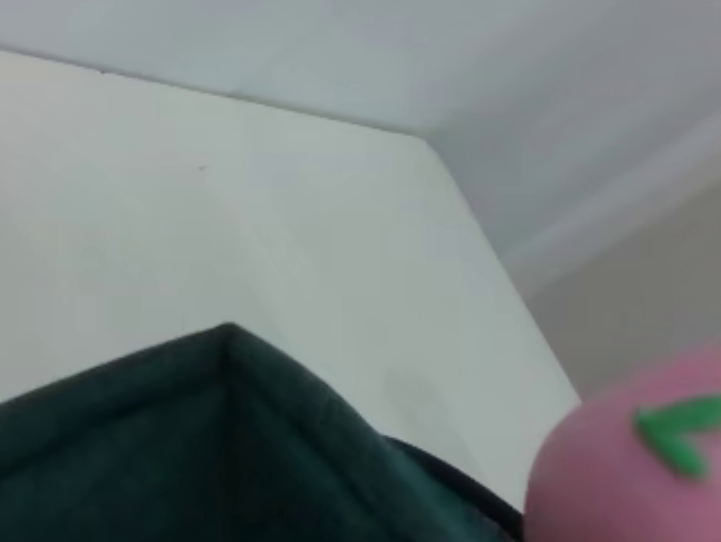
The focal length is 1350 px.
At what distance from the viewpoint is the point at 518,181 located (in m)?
1.086

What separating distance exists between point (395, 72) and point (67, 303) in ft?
1.100

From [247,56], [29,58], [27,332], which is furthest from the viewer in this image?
[247,56]

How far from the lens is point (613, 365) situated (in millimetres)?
1489

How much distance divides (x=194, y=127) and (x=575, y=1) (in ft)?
0.865

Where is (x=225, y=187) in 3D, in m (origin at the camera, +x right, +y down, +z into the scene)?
(-0.063, -0.039, 0.630)

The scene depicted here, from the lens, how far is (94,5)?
53.4 cm

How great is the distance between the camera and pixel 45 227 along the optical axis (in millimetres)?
489

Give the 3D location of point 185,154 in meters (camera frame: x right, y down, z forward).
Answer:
(-0.080, -0.053, 0.614)

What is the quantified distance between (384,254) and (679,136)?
1.724 feet

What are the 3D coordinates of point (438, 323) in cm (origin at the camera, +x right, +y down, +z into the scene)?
(4.3, 2.9, 75.8)

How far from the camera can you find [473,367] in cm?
76.6

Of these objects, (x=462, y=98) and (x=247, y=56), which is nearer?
(x=247, y=56)

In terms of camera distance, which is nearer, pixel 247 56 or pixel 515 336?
pixel 247 56

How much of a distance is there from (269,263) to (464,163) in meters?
0.382

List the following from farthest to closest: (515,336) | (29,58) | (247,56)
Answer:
(515,336) > (247,56) > (29,58)

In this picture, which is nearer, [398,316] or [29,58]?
[29,58]

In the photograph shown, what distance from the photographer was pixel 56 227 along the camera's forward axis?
0.494m

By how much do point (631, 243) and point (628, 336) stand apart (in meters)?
0.100

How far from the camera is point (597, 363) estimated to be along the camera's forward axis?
149.6cm

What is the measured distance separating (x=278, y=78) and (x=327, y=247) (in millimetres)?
89

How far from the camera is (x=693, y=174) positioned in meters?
1.359

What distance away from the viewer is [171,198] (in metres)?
0.581
